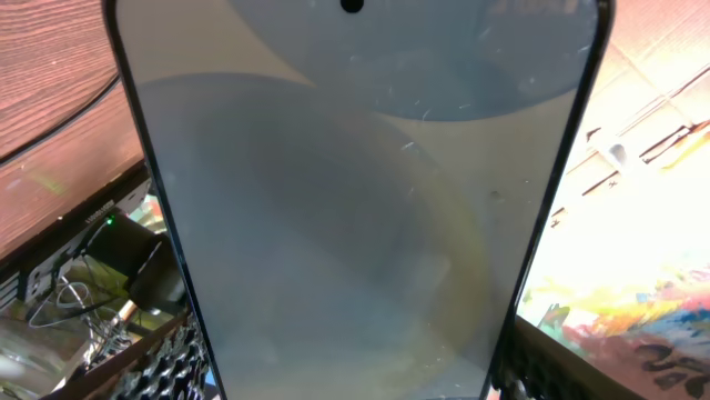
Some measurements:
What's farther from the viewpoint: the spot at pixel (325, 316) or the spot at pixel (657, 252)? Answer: The spot at pixel (657, 252)
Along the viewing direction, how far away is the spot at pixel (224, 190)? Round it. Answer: 7 centimetres
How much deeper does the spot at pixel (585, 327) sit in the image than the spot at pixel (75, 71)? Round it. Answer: 92 centimetres
